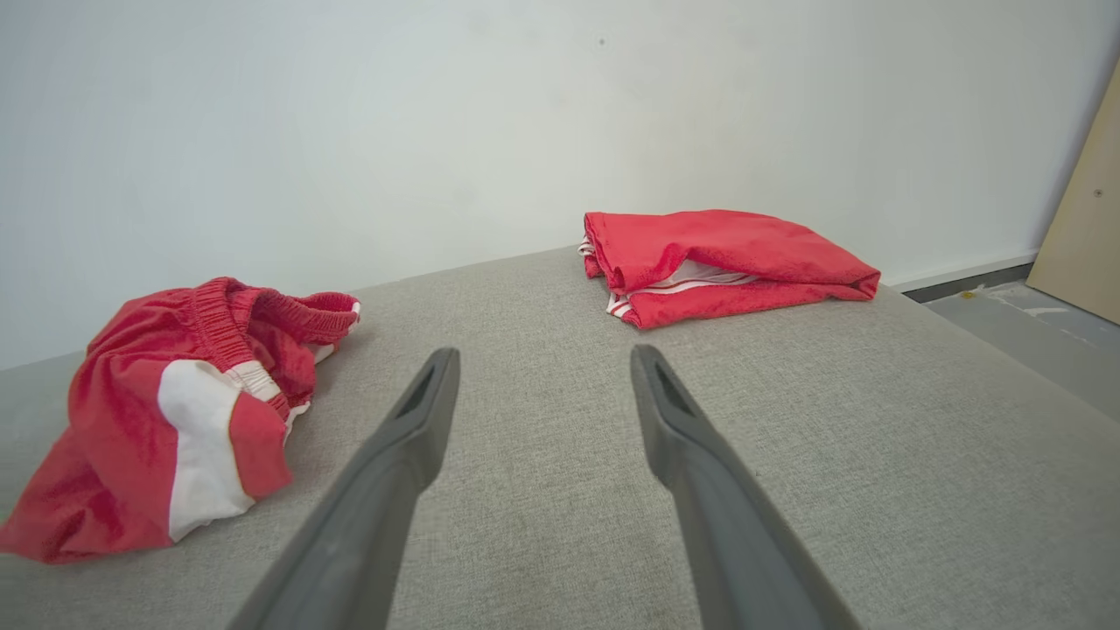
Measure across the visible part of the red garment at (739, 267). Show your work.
Actual span: about 21.8 cm
Endpoints: (586, 271), (867, 265)
Span in pixels = sqrt((867 - 586)^2 + (271 - 265)^2) = 281 px
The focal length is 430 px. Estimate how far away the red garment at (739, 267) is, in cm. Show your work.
Distance from the camera = focal length * actual span / span in pixels = 430 * 21.8 / 281 = 33.4 cm
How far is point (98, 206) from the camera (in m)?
0.531
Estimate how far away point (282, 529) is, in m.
0.208
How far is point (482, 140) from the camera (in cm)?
57.4
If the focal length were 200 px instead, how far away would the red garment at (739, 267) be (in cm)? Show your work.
Distance from the camera = focal length * actual span / span in pixels = 200 * 21.8 / 281 = 15.5 cm
